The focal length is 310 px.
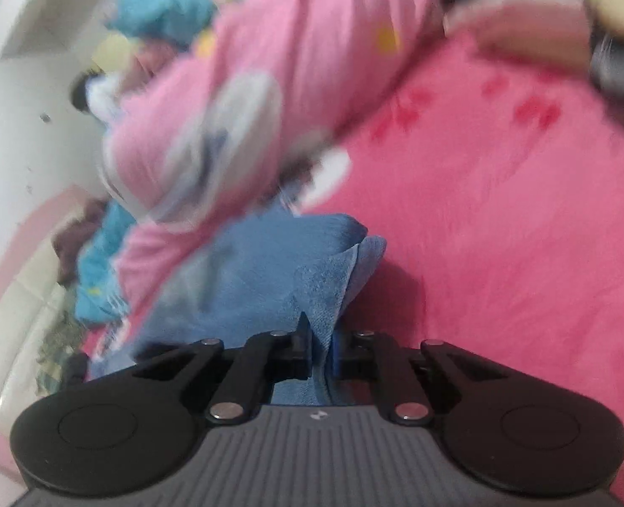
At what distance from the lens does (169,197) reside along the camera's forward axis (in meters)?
0.512

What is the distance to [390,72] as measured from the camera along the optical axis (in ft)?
1.388

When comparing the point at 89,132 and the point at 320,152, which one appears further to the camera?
the point at 89,132

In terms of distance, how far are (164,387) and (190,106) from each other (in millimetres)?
452

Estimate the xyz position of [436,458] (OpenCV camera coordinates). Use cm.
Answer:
(2.2, 3.7, 4.5)

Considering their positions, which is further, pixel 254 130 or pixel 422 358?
pixel 254 130

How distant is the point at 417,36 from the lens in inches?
16.86

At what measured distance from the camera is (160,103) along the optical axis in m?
0.428

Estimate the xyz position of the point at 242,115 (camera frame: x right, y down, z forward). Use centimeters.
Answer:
(-9.8, -19.1, 40.2)

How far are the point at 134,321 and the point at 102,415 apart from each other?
2.274 ft

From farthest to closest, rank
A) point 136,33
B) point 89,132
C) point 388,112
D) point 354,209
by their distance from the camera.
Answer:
point 89,132
point 136,33
point 388,112
point 354,209

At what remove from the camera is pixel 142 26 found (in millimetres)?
466

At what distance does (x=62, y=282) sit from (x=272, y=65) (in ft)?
4.540

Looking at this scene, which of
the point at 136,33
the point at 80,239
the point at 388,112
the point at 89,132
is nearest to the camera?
the point at 388,112

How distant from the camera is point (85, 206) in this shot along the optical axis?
1.450 m

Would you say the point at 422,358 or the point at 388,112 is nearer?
the point at 422,358

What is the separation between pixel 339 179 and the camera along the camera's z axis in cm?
34.3

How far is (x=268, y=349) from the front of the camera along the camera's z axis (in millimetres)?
87

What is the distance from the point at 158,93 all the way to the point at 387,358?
535 mm

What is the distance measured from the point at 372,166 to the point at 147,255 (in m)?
0.510

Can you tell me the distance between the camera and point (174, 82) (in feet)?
1.377

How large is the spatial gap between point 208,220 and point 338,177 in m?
0.283

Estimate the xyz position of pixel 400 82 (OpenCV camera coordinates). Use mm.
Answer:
(132, -260, 416)
